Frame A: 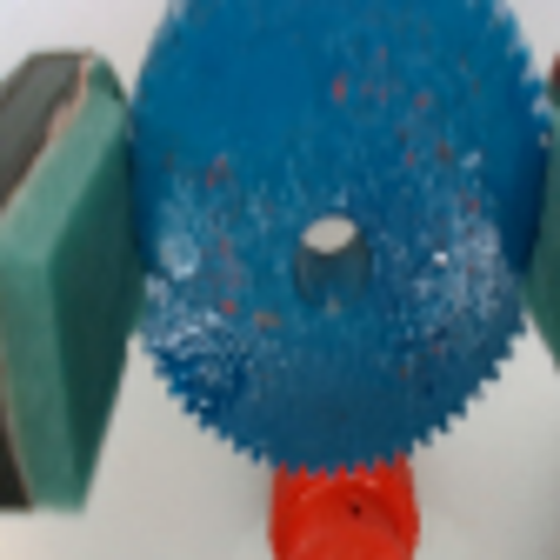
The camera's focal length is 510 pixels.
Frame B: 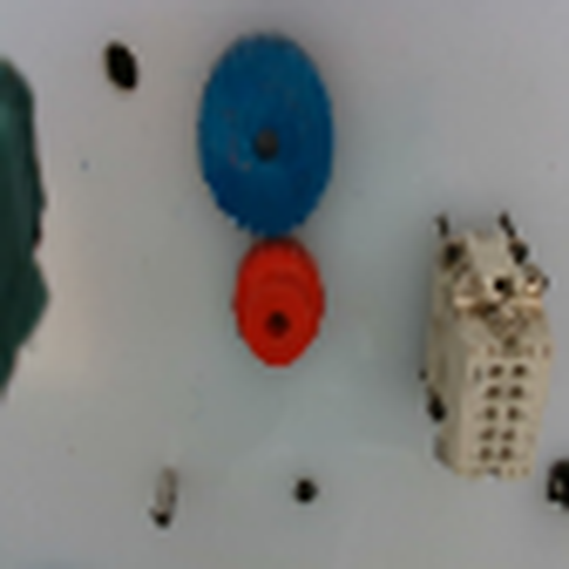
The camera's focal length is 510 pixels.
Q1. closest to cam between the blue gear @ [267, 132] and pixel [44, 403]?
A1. The blue gear @ [267, 132]

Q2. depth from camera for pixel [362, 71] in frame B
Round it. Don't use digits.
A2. Twelve inches

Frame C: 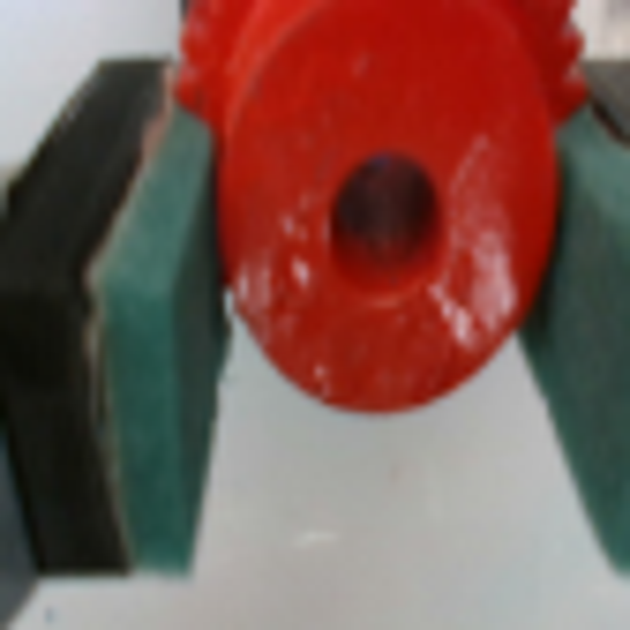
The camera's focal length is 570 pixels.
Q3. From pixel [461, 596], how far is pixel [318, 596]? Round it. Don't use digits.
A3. Five inches

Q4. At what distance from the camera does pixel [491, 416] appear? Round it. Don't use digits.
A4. Fifteen inches

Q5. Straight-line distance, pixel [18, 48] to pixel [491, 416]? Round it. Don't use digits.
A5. Fifteen inches

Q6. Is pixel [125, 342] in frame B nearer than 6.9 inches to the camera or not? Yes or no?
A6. No

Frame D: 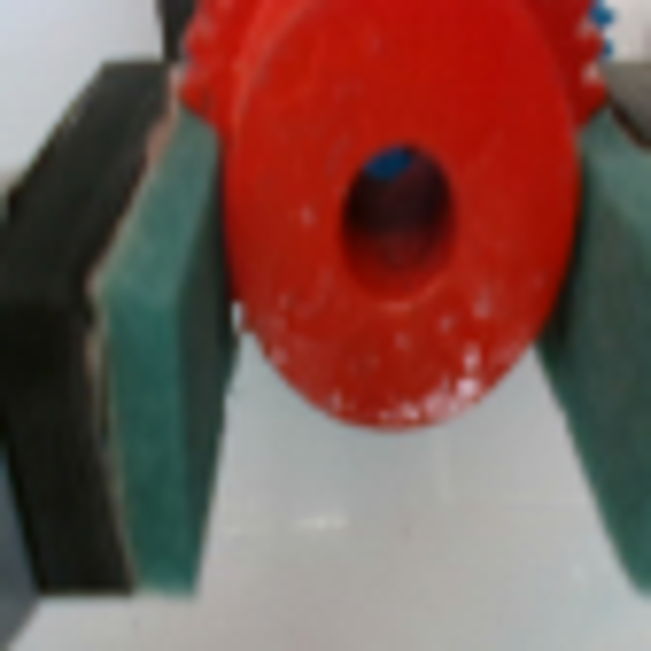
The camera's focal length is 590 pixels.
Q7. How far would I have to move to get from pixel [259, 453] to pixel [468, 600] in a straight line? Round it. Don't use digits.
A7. Eight inches

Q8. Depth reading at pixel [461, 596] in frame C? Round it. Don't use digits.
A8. Seventeen inches

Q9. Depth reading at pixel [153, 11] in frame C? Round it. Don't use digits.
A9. Twelve inches

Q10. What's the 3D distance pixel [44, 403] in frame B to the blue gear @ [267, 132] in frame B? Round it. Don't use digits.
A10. Eleven inches

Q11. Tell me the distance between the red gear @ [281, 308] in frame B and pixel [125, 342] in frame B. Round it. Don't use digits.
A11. Five inches

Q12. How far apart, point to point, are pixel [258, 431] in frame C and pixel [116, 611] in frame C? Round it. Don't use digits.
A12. Eight inches

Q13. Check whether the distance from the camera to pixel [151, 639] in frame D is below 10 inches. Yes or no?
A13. No

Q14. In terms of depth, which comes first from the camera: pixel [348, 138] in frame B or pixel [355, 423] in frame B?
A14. Pixel [348, 138] in frame B

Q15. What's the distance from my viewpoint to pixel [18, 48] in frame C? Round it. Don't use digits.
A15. Twelve inches

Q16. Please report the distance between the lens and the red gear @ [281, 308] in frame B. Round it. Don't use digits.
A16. Twelve inches

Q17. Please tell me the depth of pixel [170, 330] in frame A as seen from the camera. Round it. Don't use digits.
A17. Four inches

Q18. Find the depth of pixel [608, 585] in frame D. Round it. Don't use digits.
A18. Seventeen inches

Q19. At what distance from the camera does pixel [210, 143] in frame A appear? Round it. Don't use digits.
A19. Four inches

